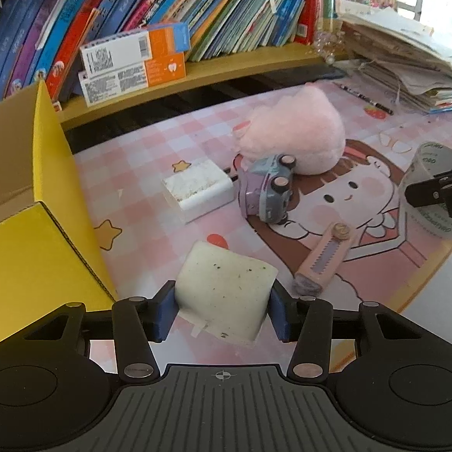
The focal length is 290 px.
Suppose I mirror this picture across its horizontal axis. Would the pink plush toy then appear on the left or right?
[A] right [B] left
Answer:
A
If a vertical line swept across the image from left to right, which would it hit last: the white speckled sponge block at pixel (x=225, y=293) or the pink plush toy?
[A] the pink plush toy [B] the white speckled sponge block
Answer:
A
